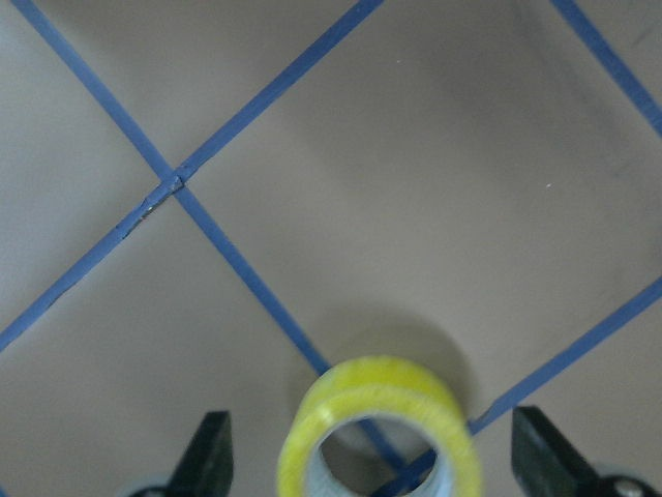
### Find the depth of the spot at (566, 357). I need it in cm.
29.1

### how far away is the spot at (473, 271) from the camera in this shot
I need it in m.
0.291

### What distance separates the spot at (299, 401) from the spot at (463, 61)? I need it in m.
0.231

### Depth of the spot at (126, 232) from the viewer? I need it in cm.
30.8

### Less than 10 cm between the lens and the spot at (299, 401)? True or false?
false

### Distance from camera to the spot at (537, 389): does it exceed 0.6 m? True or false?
false

